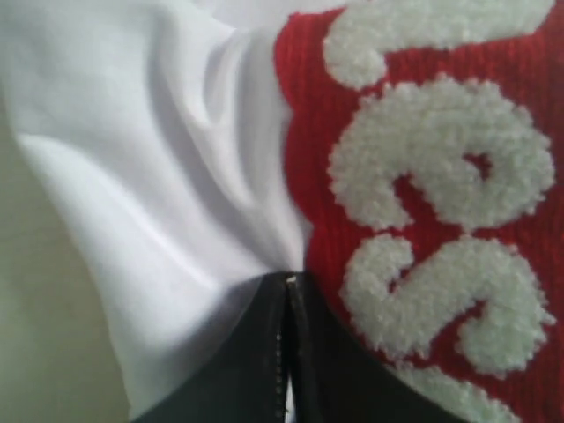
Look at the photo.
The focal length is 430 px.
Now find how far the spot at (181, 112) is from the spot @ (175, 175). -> 1.5 centimeters
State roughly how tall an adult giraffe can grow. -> An adult giraffe can grow to roughly 5 to 6 metres tall.
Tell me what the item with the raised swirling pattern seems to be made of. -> It seems to be made of a soft, fuzzy textile, like terry cloth.
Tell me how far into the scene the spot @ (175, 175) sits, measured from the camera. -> Around 10.5 centimeters.
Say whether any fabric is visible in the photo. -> Yes, there is.
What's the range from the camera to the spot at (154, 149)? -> Looks like 10.4 centimeters.
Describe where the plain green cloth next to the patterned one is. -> The plain cloth next to the patterned one is white, not green, and it's to the left of it.
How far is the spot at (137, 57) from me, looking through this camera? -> About 10.3 centimeters from the camera.
